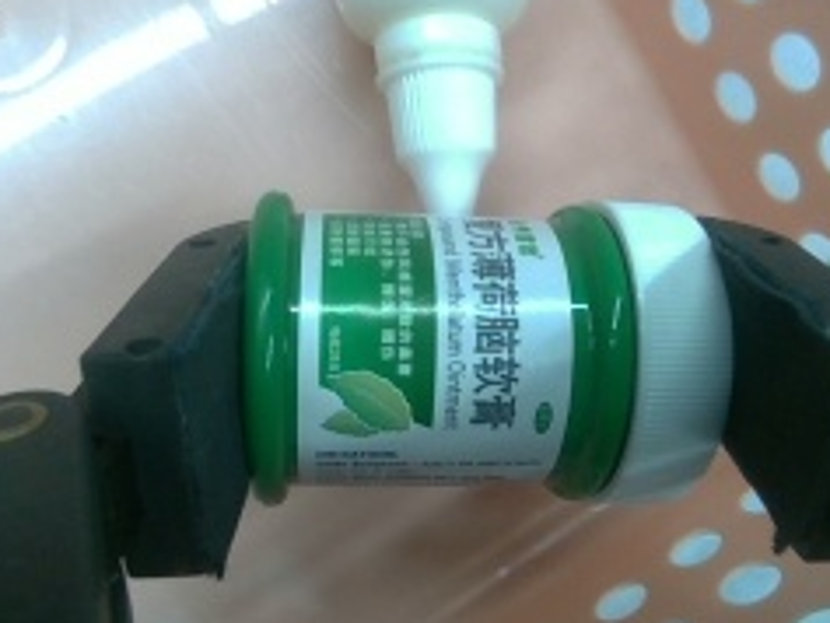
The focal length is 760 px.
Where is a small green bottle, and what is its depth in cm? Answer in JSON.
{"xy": [481, 351], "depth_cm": 7.7}
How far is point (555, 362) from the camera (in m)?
0.079
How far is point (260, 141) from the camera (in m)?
0.133
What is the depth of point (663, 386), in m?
0.080
